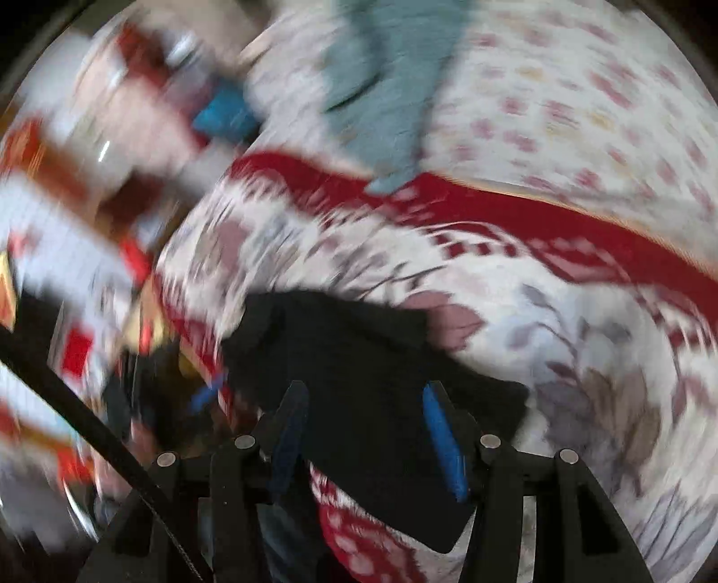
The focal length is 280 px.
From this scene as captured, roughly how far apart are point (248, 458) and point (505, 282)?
0.862ft

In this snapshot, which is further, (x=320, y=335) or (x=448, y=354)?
(x=320, y=335)

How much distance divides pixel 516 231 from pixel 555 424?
8.57 inches

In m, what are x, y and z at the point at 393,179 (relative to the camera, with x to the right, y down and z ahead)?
(0.056, -0.238, 0.433)

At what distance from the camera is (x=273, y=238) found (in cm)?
54.2

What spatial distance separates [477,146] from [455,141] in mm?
36

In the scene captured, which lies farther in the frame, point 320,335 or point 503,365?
point 320,335

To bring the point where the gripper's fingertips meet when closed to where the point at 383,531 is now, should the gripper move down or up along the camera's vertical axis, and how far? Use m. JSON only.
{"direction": "down", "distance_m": 0.151}

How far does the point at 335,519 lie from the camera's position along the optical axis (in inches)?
8.35

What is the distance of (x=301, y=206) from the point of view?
54.9cm

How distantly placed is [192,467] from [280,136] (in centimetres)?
81.2

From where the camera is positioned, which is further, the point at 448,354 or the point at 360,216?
the point at 360,216

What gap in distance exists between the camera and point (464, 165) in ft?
1.134

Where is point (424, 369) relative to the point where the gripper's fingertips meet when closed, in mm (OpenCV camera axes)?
(51, 6, 93)

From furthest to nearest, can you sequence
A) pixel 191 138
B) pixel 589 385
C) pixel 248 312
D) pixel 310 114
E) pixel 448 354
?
pixel 191 138, pixel 310 114, pixel 248 312, pixel 448 354, pixel 589 385

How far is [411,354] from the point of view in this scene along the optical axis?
235mm

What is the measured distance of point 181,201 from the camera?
120.8 cm

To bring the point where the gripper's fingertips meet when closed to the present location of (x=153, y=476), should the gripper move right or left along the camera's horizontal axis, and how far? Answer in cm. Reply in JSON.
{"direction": "left", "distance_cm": 6.1}

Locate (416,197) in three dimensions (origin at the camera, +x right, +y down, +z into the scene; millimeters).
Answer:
(81, -177, 375)

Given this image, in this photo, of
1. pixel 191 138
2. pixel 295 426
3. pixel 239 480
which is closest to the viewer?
pixel 239 480

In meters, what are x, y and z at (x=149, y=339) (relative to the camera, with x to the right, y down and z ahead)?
(-0.676, 0.070, 0.696)

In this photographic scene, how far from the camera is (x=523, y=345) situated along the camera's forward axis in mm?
210

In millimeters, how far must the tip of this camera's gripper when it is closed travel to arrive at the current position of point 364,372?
115

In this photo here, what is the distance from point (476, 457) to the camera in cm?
6.8

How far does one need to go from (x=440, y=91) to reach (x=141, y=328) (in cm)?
112.3

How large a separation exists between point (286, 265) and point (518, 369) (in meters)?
0.379

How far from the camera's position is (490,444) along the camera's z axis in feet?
0.228
